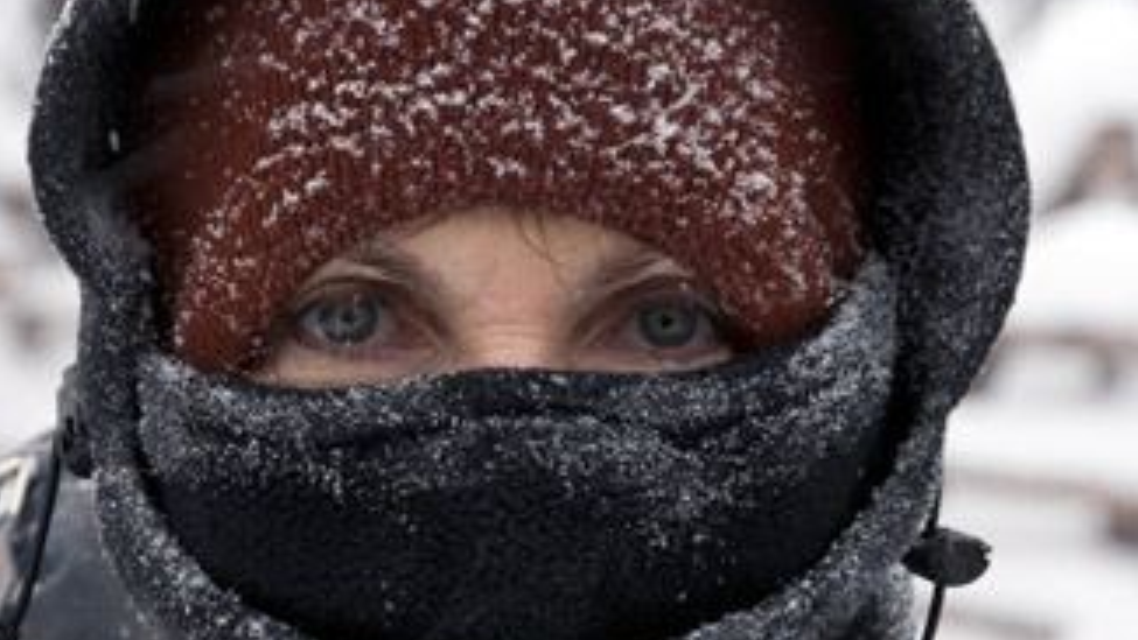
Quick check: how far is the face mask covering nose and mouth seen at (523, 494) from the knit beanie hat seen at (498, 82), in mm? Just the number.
83
